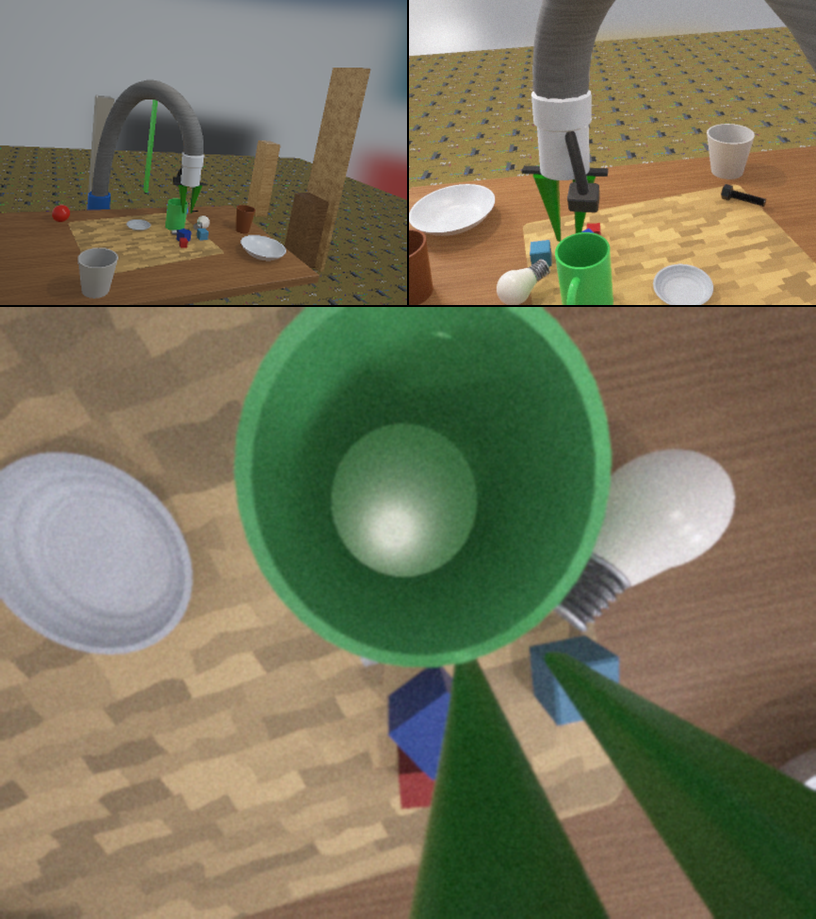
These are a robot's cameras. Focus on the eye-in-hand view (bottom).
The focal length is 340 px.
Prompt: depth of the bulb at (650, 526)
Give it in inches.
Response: approximately 4.9 in

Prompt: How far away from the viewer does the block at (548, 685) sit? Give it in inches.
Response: approximately 6.4 in

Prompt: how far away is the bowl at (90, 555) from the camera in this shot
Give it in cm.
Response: approximately 15.1 cm

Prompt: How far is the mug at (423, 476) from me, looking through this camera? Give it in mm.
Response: approximately 149 mm

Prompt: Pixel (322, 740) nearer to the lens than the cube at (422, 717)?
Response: no

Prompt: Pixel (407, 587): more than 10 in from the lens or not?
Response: no

